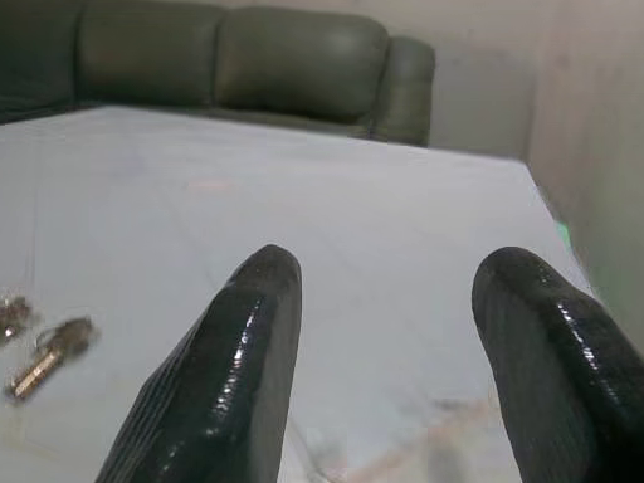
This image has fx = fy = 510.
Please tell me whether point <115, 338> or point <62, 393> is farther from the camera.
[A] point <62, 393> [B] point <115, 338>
[B]
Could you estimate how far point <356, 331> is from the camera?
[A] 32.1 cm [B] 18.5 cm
[A]
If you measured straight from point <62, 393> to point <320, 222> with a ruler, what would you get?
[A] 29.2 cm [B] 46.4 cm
[A]
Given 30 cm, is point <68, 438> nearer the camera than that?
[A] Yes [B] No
[A]
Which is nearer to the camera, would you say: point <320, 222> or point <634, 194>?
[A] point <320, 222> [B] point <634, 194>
[A]
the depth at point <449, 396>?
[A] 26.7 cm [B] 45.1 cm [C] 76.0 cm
[A]
